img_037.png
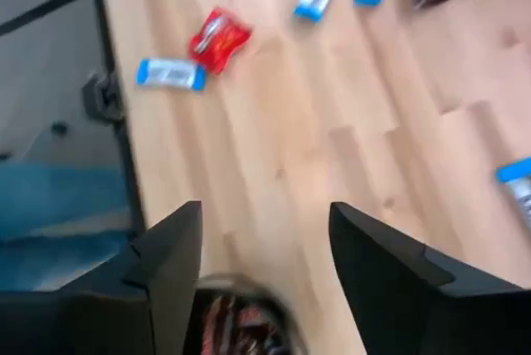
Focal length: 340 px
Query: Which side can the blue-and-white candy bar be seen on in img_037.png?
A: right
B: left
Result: B
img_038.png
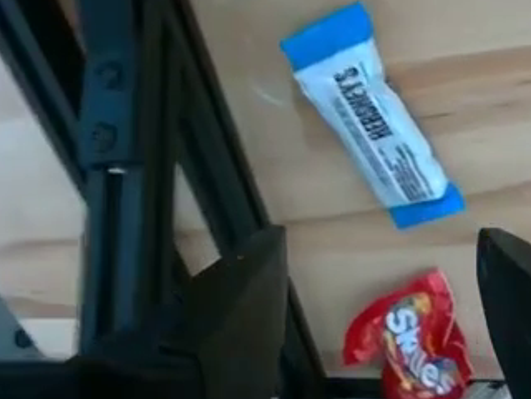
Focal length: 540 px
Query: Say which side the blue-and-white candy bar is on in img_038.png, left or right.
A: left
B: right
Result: B
